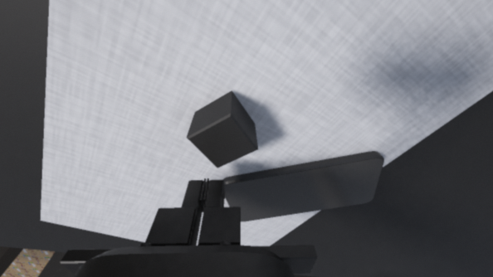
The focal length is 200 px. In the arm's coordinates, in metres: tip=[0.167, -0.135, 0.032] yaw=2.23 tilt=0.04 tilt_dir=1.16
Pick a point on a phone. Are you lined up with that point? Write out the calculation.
Phone: pixel (306, 186)
Going straight down, the gripper lands at: (211, 154)
Offset right in the image ≈ 0.081 m
Offset up in the image ≈ -0.035 m
Image right, in the arm's axes = (cos(yaw), sin(yaw)) = (cos(2.23), sin(2.23)) = (-0.612, 0.790)
Image up, in the arm's axes = (-sin(yaw), cos(yaw)) = (-0.790, -0.612)
Move = offset right * image right + offset up * image up = 0.081 * (-0.612, 0.790) + (-0.035) * (-0.790, -0.612) = (-0.022, 0.085) m
New position = tip + move = (0.167, -0.135) + (-0.022, 0.085) = (0.145, -0.050) m
Distance to move = sqrt((-0.022)^2 + 0.085^2) = 0.088 m
Lined up (within 0.02 m)? 0.088 >= 0.02, so no
